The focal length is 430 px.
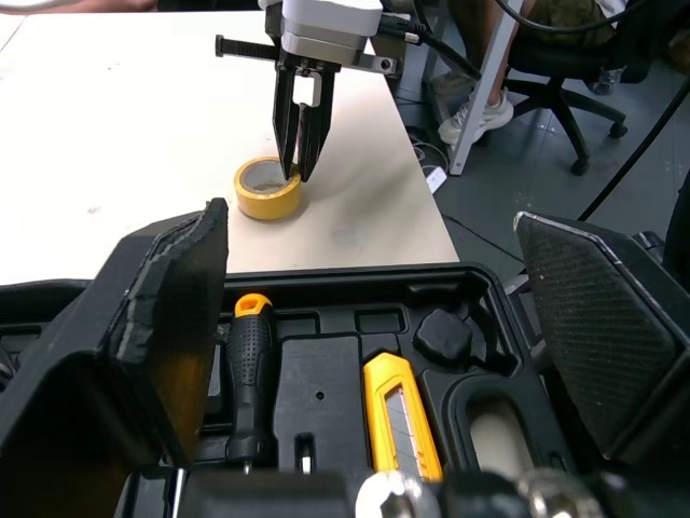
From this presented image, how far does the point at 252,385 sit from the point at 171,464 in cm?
13.9

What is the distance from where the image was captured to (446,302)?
26.0 centimetres

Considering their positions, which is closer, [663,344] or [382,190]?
[663,344]

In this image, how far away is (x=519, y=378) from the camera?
21.2 centimetres

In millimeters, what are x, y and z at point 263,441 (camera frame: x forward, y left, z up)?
(190, 37, -84)

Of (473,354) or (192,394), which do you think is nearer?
(192,394)

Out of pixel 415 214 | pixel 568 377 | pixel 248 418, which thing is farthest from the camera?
pixel 415 214

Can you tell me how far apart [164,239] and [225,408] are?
157 mm

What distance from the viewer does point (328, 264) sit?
0.287 m

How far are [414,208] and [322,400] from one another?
178 millimetres

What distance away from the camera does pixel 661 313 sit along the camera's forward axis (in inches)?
2.30

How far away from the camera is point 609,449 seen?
68 millimetres

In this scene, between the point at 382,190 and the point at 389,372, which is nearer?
the point at 389,372

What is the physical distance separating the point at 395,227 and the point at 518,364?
135mm

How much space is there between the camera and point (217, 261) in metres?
0.088

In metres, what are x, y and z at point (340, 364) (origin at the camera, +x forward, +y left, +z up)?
(0.219, 0.003, -0.056)

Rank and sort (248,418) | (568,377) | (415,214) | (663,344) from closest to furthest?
(663,344), (568,377), (248,418), (415,214)

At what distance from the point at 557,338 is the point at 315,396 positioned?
0.476 feet

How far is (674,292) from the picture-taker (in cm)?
6.1

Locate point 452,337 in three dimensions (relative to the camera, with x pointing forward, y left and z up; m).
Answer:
(0.236, -0.060, -0.045)

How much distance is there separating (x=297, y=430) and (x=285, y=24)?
0.665 ft

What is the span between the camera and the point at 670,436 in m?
0.060

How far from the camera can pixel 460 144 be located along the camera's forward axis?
1.444 m
